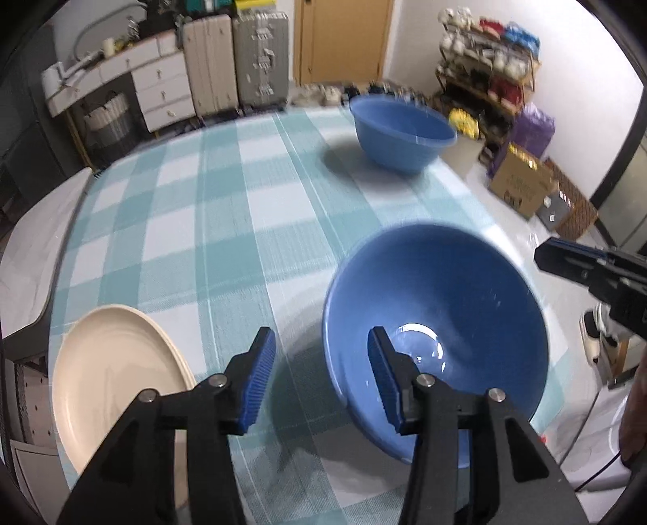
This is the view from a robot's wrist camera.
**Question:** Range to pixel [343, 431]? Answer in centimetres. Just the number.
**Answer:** 17.2

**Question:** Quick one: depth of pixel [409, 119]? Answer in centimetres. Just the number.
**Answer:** 36.1

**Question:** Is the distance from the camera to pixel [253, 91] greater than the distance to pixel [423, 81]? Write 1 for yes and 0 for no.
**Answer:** 0

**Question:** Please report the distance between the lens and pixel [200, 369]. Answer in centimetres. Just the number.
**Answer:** 19.1

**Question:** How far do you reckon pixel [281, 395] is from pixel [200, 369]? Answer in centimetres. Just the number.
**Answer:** 7.6

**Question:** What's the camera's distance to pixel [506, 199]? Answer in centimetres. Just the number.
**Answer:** 104.2

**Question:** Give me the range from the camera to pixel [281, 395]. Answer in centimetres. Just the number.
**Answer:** 18.7

